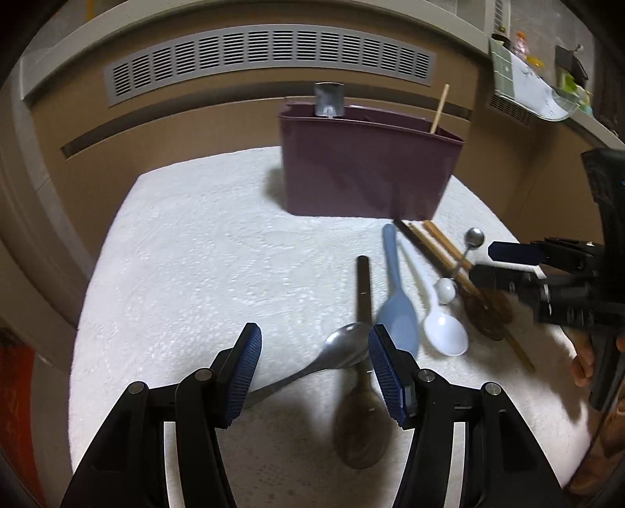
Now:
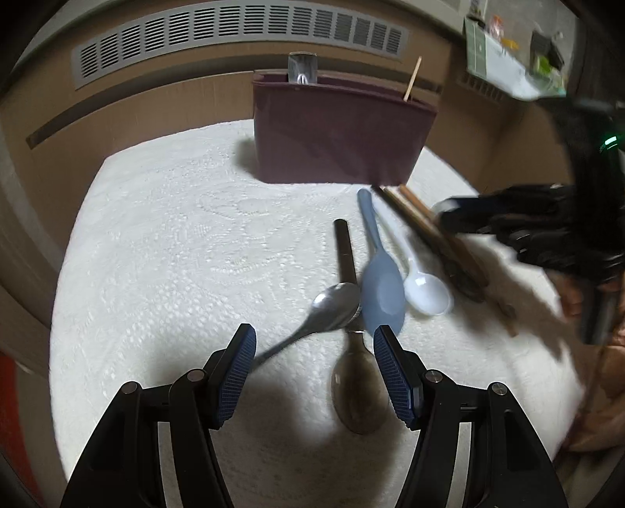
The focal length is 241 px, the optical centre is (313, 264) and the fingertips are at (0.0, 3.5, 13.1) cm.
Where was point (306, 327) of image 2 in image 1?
[318, 363]
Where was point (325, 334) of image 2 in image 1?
[335, 371]
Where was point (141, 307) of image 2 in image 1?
[164, 327]
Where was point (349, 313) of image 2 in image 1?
[360, 352]
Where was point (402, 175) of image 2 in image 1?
[429, 210]
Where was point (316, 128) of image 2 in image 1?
[342, 162]
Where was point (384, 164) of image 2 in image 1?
[410, 198]
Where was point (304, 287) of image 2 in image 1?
[321, 323]
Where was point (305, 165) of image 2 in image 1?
[331, 198]
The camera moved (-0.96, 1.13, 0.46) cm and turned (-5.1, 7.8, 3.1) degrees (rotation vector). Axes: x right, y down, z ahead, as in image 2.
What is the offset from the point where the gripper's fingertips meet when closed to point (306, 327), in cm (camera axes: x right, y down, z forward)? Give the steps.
Match in image 1: (318, 363)
Lens distortion: small
Without the rotation = (318, 363) rotated by (5.1, -7.8, -3.1) degrees = (290, 340)
Disparity in x = 290 - 306 = -16 px
Pixels from centre = 290 - 313 = -23 px
Depth = (focal length * move right - pixels from centre * move ahead) / disparity = (241 * (-0.96) - (-23) * 0.46) / (-16) = (-231.36 - (-10.58)) / (-16) = -220.78 / (-16) = 13.8 cm
Right of the camera = (x - centre x) * depth / focal length = (306 - 313) * 13.8 / 241 = -0.4 cm
Down from the camera = (y - centre y) * depth / focal length = (327 - 264) * 13.8 / 241 = 3.6 cm
From the fingertips = (right, down, depth) - fingertips = (-0.4, 3.6, 13.8) - (0.0, 3.5, 13.1) = (-0.4, 0.1, 0.7) cm
Would the fingertips close on that exact spot? maybe
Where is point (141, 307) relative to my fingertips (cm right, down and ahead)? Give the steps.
Match in image 1: (164, 327)
Lens distortion: too large to triangulate
Depth: about 13.4 cm
Right of the camera: about -11.9 cm
Down from the camera: about 3.0 cm
From the fingertips = (right, down, depth) - fingertips = (-11.9, 3.0, 13.4) - (0.0, 3.5, 13.1) = (-11.9, -0.5, 0.3) cm
Would the fingertips close on that exact spot? no
